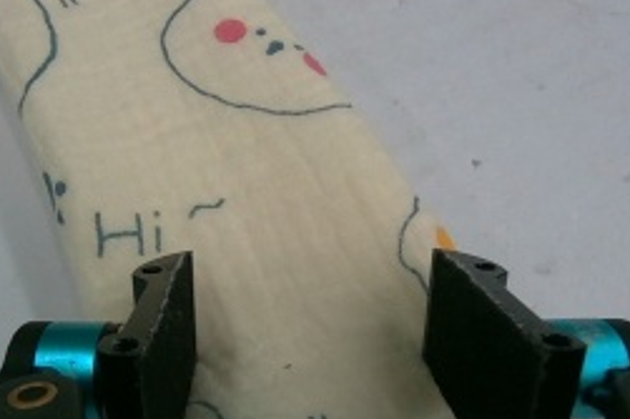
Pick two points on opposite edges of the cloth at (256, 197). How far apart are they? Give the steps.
Actual span ≈ 6.4 cm
Opposite edges: (74, 265), (380, 151)
Apparent span = sqrt((380 - 74)^2 + (265 - 151)^2) = 327 px
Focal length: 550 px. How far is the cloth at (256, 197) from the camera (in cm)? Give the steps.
Distance from the camera = focal length * actual span / apparent span = 550 * 6.4 / 327 = 10.8 cm
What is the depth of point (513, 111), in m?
0.145
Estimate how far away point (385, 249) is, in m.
0.101
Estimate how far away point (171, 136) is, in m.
0.119
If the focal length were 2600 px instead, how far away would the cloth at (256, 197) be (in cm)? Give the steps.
Distance from the camera = focal length * actual span / apparent span = 2600 * 6.4 / 327 = 50.9 cm
